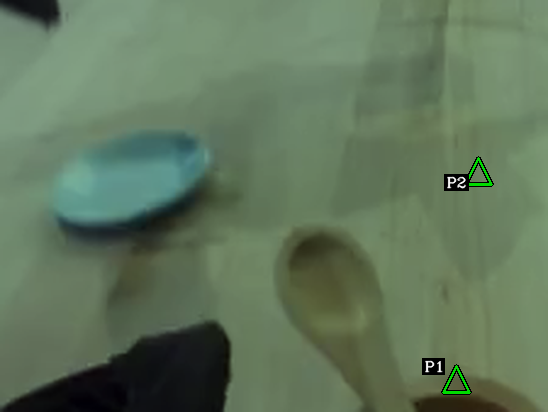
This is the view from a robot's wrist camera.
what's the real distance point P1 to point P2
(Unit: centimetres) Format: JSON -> {"estimate_cm": 19.6}
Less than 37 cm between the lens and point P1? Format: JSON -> {"estimate": true}
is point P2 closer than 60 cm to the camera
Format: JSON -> {"estimate": true}
